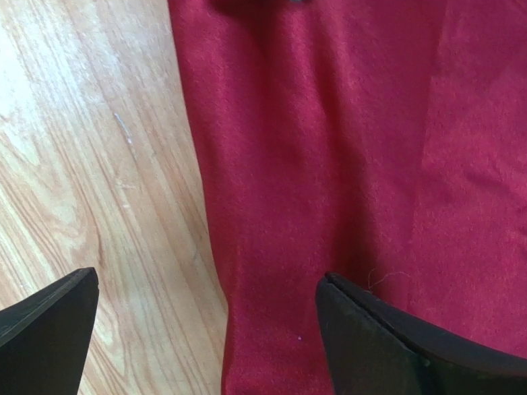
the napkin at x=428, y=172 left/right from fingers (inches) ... right by 4
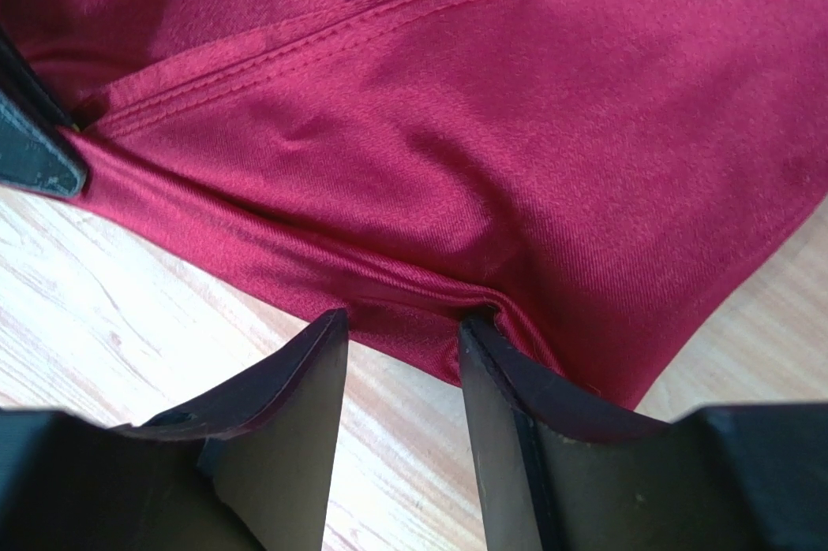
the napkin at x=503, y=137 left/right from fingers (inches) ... right by 1
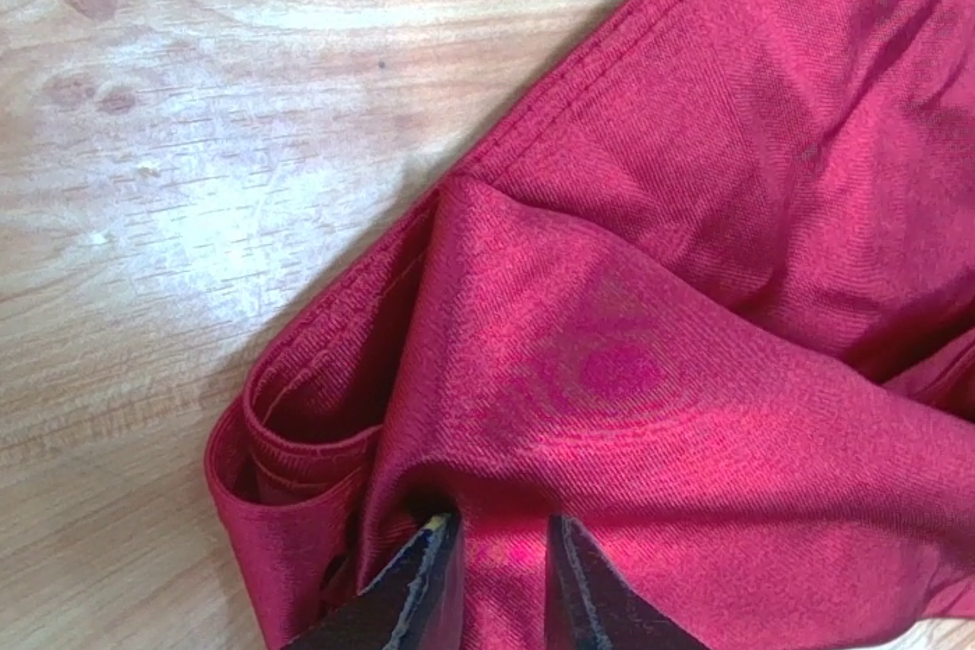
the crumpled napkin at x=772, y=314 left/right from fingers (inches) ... right by 2
